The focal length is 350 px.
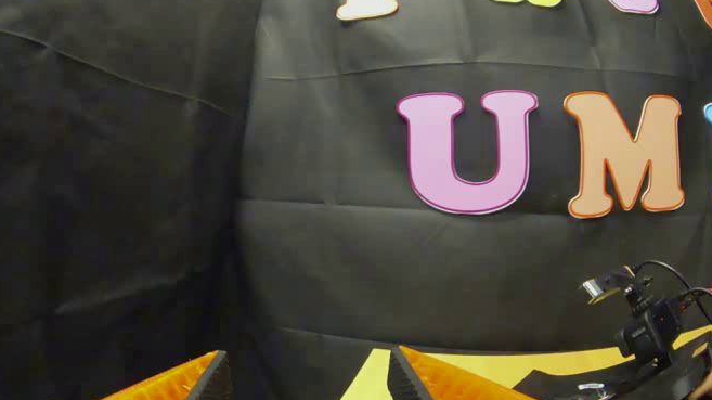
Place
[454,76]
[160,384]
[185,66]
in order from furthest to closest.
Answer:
[454,76] → [185,66] → [160,384]

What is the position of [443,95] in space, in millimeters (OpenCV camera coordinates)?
(202, -259, 718)

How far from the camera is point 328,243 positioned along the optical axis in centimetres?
78.0

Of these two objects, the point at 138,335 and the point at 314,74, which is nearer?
the point at 138,335

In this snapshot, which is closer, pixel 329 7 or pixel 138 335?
pixel 138 335

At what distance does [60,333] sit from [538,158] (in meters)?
0.886

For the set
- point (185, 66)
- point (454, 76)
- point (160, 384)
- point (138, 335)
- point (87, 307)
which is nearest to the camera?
point (160, 384)

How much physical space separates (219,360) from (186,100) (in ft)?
2.006

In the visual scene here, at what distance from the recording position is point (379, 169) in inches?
30.09

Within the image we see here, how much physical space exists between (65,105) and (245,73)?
588mm

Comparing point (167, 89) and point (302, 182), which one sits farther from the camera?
point (302, 182)

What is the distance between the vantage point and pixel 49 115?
0.283m

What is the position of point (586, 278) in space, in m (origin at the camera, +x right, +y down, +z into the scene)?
(0.505, 0.191, 0.601)

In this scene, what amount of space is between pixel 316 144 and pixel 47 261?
650mm

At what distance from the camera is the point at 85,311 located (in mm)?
340

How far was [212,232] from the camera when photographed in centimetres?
69.9

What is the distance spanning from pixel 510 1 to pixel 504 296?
778mm

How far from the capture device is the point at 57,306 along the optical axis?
0.293 meters

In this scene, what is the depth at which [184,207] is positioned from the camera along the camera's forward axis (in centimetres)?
59.5

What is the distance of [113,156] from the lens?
1.334ft

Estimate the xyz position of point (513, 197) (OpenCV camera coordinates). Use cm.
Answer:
(32.7, -0.3, 65.9)

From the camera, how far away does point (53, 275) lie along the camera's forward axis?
0.293 m

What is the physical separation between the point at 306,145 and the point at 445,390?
77.6 cm
